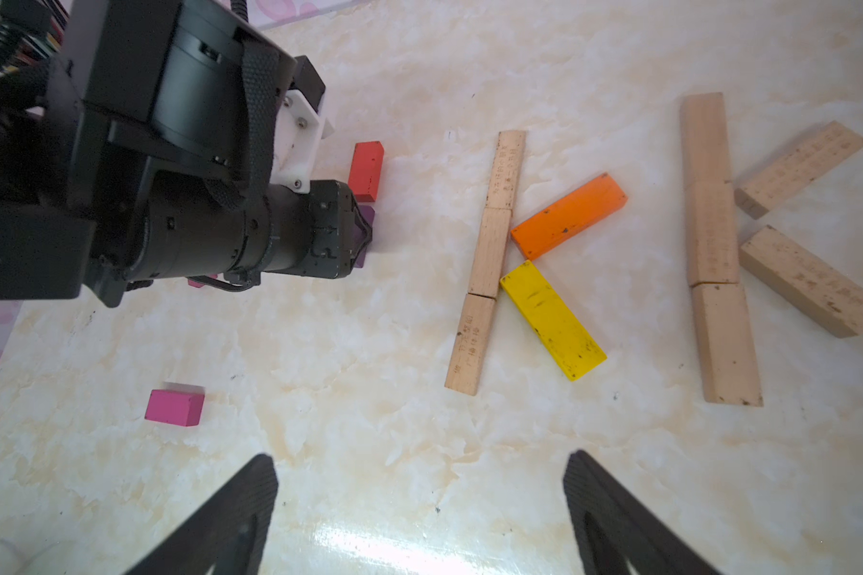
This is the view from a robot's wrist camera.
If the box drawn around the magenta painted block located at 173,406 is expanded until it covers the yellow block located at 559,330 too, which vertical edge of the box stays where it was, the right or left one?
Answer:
left
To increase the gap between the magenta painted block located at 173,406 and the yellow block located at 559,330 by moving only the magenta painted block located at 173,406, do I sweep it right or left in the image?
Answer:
left
